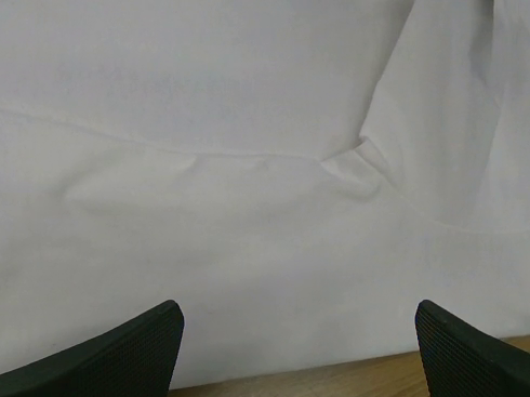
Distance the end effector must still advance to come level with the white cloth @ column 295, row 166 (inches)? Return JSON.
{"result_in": 4.2}
